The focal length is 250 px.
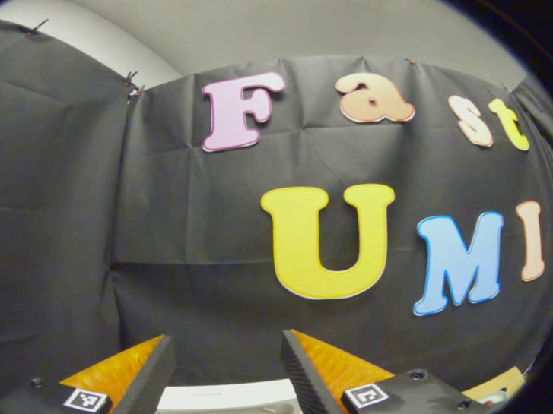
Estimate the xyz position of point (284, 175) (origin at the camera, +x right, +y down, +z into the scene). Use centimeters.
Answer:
(2.5, -10.5, 71.7)

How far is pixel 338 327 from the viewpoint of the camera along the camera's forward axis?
597mm

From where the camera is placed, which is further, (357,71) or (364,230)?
(357,71)

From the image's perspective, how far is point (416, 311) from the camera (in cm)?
57.5

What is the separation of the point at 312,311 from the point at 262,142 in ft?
1.966

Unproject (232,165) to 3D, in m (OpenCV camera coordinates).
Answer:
(-0.136, -0.150, 0.753)

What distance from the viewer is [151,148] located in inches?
32.33

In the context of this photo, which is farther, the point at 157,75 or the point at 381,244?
the point at 157,75

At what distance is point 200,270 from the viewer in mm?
672

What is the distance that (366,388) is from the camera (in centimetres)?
6.5

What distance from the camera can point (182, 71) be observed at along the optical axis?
2.412 metres

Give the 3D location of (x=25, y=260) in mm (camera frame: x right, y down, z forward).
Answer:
(-644, 144, 361)

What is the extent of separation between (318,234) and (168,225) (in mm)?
468

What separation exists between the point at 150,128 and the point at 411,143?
3.173 feet

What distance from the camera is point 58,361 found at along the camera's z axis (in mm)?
336

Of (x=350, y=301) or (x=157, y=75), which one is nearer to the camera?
(x=350, y=301)

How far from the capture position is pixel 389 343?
0.566m

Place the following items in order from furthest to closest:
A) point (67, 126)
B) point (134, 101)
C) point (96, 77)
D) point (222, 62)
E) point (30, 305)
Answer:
point (222, 62) > point (134, 101) > point (96, 77) > point (67, 126) > point (30, 305)

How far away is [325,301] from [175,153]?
74.4cm

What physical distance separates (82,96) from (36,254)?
0.685m

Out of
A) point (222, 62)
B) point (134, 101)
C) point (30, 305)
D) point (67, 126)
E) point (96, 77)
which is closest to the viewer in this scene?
point (30, 305)

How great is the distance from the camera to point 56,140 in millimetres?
512

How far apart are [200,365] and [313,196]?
0.692 meters
